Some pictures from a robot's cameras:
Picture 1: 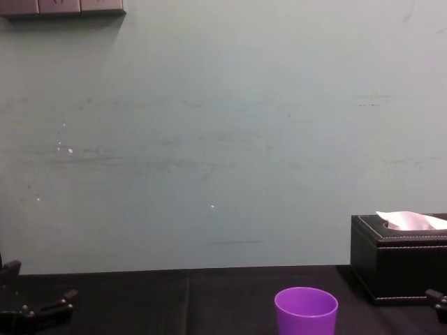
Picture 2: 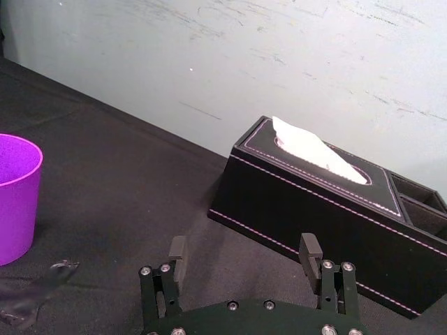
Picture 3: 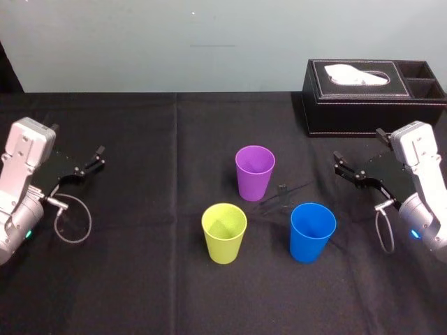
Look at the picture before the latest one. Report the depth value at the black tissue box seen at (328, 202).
0.254 meters

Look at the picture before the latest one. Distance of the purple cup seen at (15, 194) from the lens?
0.170 meters

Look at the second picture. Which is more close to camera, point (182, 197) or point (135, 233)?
point (135, 233)

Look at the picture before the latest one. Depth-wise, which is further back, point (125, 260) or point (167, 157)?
point (167, 157)

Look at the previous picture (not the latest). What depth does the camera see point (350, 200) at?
0.247 meters

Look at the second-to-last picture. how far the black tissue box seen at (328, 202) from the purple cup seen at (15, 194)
0.241 meters

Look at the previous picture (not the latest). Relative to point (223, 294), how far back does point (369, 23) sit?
0.273 meters

